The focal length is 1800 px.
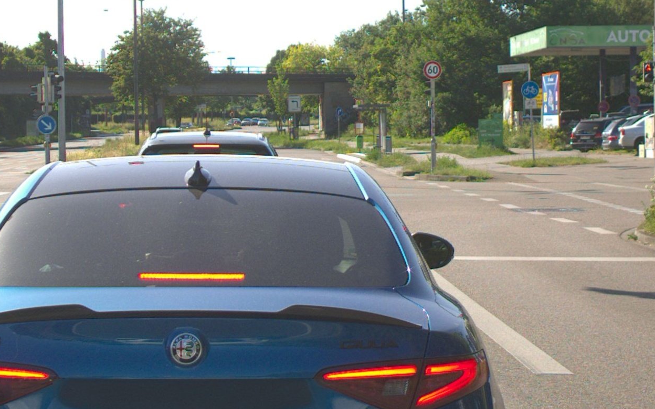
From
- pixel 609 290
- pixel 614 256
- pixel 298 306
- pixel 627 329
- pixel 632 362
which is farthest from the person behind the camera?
pixel 614 256

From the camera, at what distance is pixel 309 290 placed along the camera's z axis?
15.4 feet

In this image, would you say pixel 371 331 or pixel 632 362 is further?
pixel 632 362

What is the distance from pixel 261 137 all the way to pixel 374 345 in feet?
38.1

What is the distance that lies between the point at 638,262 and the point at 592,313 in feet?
19.0

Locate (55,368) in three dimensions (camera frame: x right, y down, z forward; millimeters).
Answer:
(-695, 416, 4584)

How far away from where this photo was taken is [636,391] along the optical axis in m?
10.7

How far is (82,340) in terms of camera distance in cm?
457

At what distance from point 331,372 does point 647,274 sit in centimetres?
1528

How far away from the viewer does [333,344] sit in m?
4.59

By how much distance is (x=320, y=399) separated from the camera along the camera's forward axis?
4.64 meters

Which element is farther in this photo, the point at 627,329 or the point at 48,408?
the point at 627,329

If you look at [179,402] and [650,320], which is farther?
[650,320]

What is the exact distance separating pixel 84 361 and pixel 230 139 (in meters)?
11.1

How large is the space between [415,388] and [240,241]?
0.59 meters

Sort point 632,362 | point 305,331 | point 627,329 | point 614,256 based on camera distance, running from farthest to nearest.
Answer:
point 614,256 > point 627,329 > point 632,362 > point 305,331

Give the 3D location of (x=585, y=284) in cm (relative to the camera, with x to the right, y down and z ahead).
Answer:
(258, 80, 1809)

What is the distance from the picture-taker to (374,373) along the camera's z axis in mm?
4605

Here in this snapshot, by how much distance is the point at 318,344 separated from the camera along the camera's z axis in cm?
458

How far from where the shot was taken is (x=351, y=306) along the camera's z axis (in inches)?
194

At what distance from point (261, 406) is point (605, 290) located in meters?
13.2

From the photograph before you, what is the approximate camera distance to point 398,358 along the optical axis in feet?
15.2

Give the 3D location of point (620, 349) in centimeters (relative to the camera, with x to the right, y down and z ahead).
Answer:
(208, 102, 1289)
